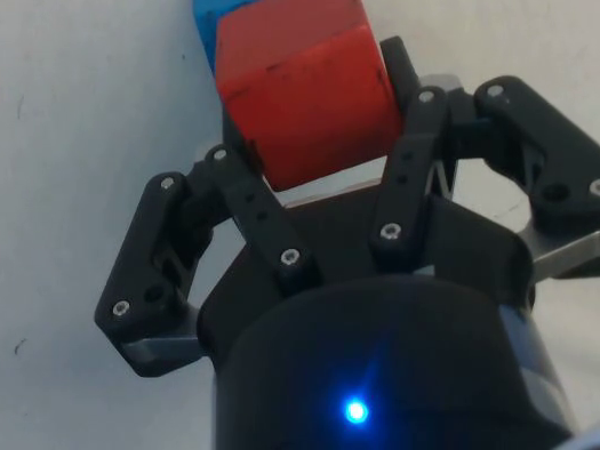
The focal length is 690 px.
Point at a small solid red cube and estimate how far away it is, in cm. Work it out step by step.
Position in the image: (304, 87)
Edges: (225, 108), (380, 54)
Apparent size = sqrt((380 - 225)**2 + (108 - 54)**2) = 164 px
Real size ~ 4.4 cm
Distance from the camera = focal length * real size / apparent size = 690 * 4.4 / 164 = 18.5 cm
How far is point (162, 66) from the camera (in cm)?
32.1
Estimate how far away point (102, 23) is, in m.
0.307
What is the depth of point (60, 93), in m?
0.327
